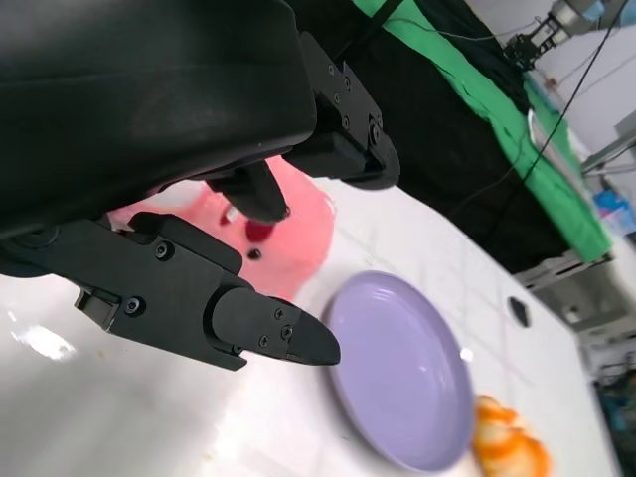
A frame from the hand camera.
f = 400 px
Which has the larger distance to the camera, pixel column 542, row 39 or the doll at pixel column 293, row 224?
Pixel column 542, row 39.
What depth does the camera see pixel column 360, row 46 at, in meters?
0.808 meters.
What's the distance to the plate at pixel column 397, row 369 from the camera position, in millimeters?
412 millimeters.
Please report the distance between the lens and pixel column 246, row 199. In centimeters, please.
13.4 centimeters.
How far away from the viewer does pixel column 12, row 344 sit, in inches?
8.7 inches.
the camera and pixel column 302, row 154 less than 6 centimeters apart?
No.
